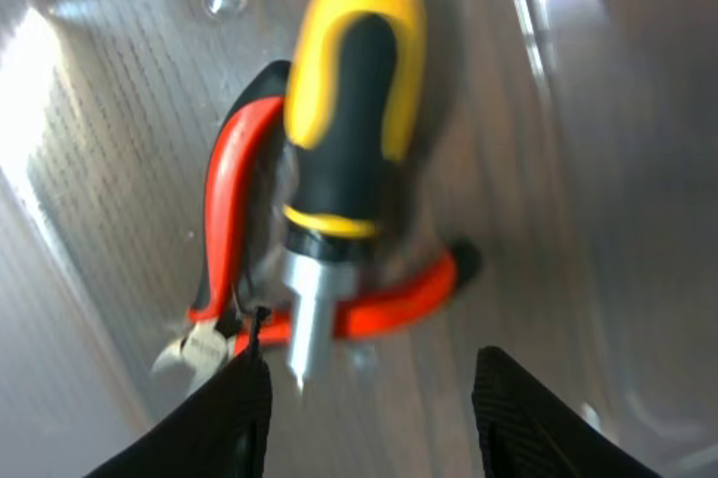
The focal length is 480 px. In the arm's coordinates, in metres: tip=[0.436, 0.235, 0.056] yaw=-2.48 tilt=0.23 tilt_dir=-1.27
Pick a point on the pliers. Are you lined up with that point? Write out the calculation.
Pliers: at (389, 309)
Going straight down, the gripper lands at: (356, 287)
Error right in the image ≈ 0.011 m
Error up in the image ≈ -0.006 m
Image right, in the arm's axes = (cos(yaw), sin(yaw)) = (cos(-2.48), sin(-2.48)) = (-0.789, -0.614)
Image up, in the arm's axes = (-sin(yaw), cos(yaw)) = (0.614, -0.789)
Move = error right × image right + error up × image up = 0.011 × (-0.789, -0.614) + (-0.006) × (0.614, -0.789) = (-0.012, -0.002) m
Goal = tip + move = (0.436, 0.235) + (-0.012, -0.002) = (0.424, 0.233) m
Distance to move = √((-0.012)² + (-0.002)²) = 0.012 m
Lined up (within 0.02 m)? 0.012 < 0.02, so yes
